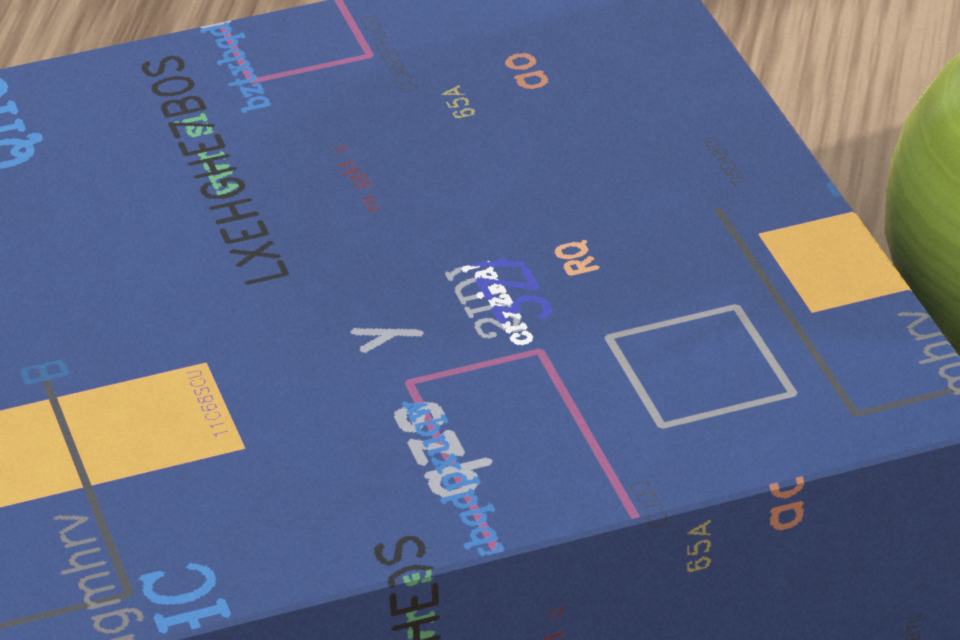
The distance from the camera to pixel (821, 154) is 80.1 cm.
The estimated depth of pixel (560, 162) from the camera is 71.1 cm.
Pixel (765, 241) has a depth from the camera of 68.8 cm.
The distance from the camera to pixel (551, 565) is 62.5 cm.
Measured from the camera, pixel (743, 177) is 70.5 cm away.
